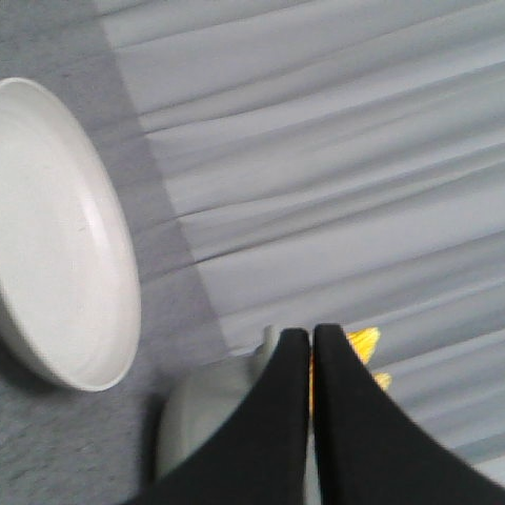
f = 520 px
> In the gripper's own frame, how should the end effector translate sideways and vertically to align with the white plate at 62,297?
left: 6.1 inches, down: 3.6 inches
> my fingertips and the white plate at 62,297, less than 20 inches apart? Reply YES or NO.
YES
